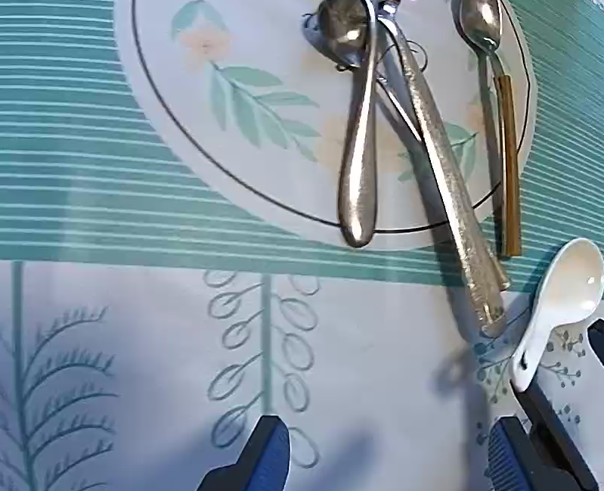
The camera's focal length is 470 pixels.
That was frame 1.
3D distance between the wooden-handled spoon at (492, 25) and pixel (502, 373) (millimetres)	163
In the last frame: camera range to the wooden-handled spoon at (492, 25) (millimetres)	194
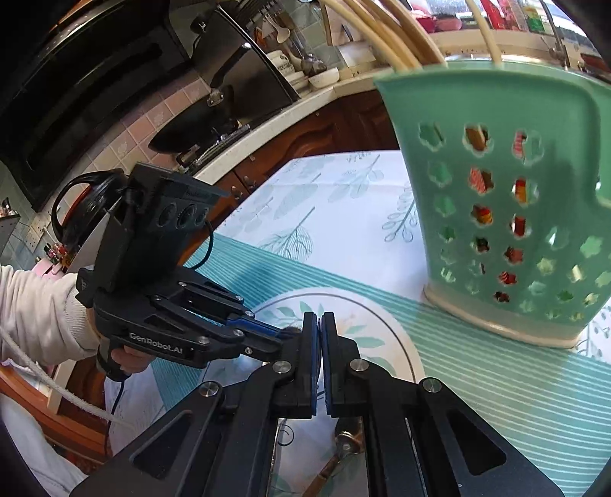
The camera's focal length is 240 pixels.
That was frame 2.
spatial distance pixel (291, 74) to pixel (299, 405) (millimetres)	1014
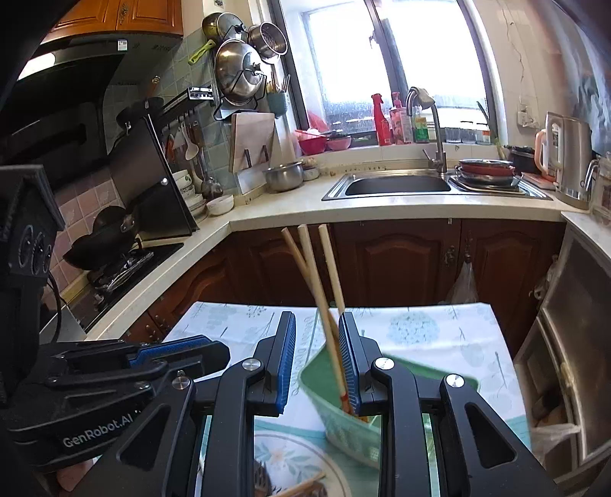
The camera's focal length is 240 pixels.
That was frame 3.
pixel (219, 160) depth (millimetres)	853
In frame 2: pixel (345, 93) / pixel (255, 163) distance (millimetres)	330
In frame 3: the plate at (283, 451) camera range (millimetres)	209
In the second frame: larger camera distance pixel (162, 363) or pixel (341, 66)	pixel (341, 66)
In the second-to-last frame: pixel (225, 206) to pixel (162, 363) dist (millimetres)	394
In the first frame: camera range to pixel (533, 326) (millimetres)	174
